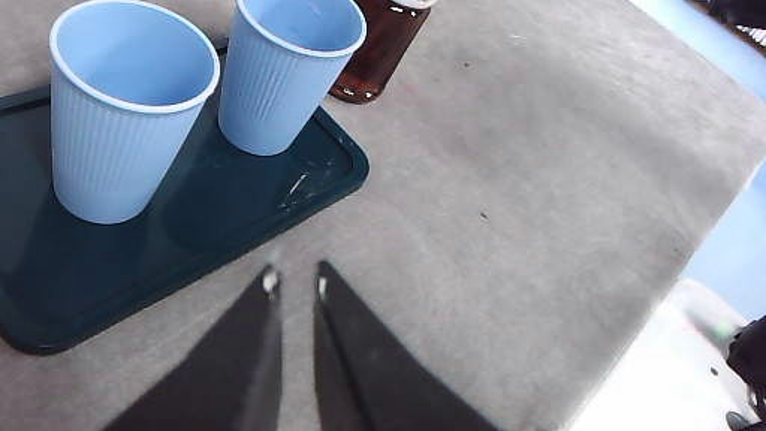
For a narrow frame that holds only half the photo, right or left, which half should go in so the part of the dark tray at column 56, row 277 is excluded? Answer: right
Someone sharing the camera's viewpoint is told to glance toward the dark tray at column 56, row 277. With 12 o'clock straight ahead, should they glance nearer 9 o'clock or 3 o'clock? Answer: 9 o'clock
